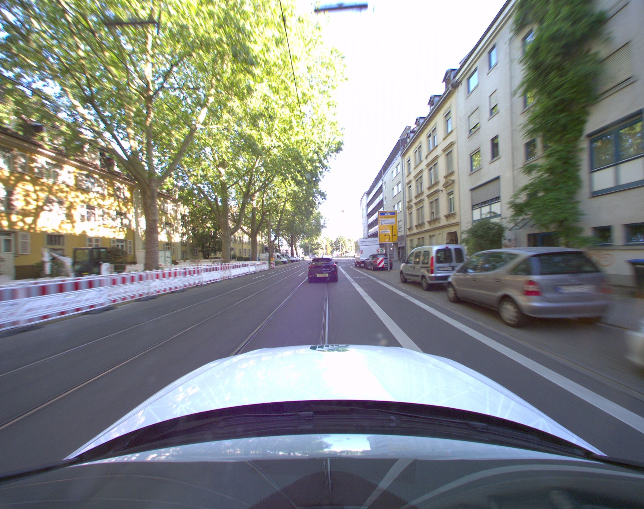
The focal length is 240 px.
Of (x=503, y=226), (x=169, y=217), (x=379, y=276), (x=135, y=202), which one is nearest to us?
(x=503, y=226)

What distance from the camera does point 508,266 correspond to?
5.04m

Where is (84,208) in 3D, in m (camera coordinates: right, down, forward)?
(-21.98, -3.98, 21.88)

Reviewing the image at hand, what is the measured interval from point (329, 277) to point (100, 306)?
30.4ft

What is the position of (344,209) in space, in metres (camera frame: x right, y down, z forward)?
(1.69, -3.97, 22.11)

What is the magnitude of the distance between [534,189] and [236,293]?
14163 millimetres

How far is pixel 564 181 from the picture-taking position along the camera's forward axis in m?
10.2

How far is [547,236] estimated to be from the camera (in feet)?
42.3

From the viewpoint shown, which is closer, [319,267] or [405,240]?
[319,267]

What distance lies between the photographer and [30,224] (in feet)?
58.9

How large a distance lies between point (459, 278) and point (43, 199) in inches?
1139

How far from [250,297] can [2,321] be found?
6.36 metres

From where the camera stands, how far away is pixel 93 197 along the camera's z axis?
22.8 metres

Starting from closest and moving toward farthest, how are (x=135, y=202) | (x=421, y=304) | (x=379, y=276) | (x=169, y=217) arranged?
(x=421, y=304) → (x=379, y=276) → (x=135, y=202) → (x=169, y=217)

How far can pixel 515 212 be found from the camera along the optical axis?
1099 centimetres

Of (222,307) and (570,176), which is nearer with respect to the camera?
(222,307)

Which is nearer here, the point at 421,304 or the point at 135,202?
the point at 421,304

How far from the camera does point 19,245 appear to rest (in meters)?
17.3

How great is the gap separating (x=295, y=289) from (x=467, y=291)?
6.81m

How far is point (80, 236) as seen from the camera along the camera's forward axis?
70.6 ft

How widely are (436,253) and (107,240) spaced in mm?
30187

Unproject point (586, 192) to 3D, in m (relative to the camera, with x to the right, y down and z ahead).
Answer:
(10.46, -2.41, 9.68)

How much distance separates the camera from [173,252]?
35.0 meters
